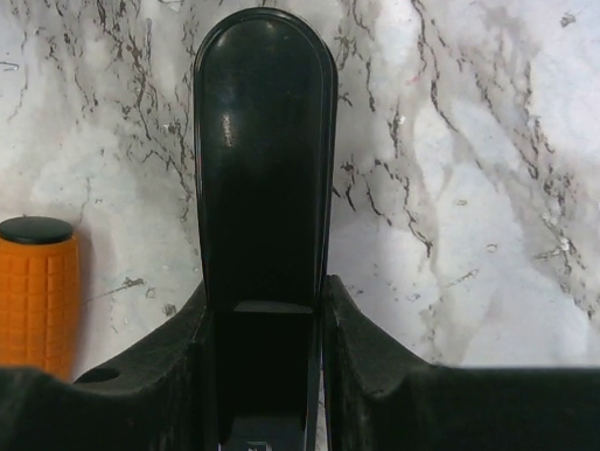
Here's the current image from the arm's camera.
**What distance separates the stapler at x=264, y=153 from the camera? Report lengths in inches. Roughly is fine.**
It's roughly 4 in from the lens.

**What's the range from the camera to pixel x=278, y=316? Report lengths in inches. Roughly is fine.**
Its depth is about 4 in.

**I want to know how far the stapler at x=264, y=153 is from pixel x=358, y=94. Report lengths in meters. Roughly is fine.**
Best guess: 0.07 m.

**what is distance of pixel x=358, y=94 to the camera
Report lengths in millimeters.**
148 mm from the camera.

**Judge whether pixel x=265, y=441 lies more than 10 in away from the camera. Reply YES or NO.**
NO.

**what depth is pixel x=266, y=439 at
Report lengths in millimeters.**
Somewhere near 114 mm.

